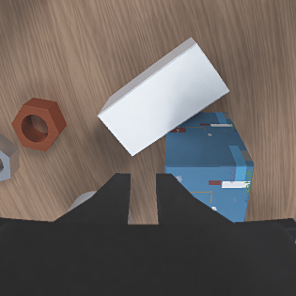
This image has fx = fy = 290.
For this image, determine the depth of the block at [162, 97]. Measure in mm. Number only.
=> 183
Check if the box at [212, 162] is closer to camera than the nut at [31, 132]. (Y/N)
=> Y
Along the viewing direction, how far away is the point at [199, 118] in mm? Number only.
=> 220
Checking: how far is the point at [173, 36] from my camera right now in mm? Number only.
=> 209
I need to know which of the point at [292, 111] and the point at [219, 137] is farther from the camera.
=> point at [292, 111]
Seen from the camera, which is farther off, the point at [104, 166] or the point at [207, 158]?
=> point at [104, 166]
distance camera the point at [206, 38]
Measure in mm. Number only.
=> 208
